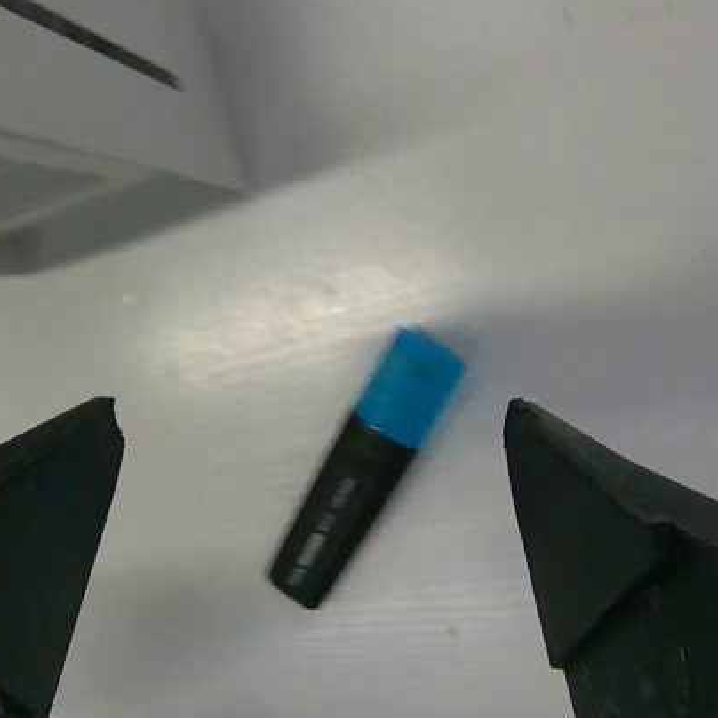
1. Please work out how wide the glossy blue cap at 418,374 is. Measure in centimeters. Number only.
2.4
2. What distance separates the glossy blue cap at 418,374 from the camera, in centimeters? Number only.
21.9
